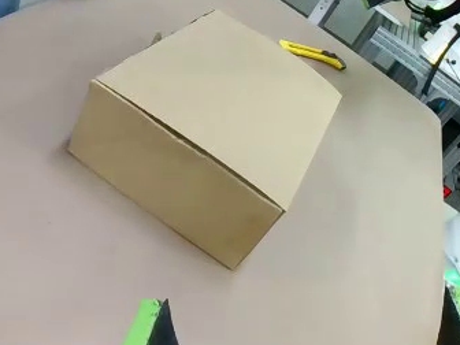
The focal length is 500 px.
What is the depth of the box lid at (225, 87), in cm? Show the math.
Real span ≈ 17.5 cm
Edge pixels: (159, 42), (315, 150)
Apparent span = √((315 - 159)² + (150 - 42)²) = 190 px
Depth = focal length × real span / apparent span = 500 × 17.5 / 190 = 46.1 cm
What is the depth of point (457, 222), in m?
0.877
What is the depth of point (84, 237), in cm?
36.1
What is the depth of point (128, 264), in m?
0.366
